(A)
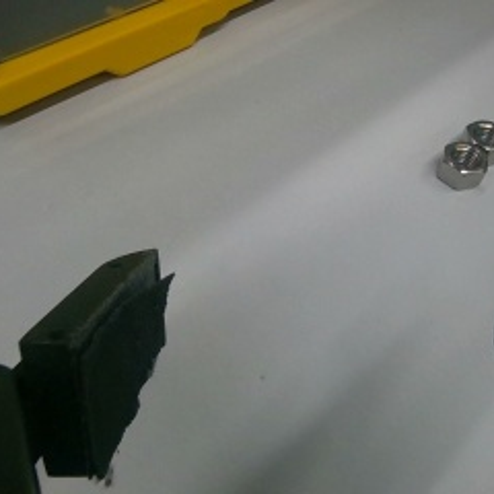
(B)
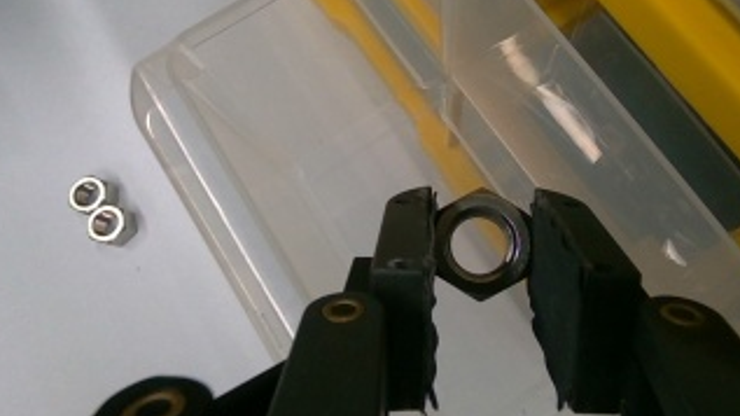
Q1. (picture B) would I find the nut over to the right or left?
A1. Left

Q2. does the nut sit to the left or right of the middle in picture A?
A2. Right

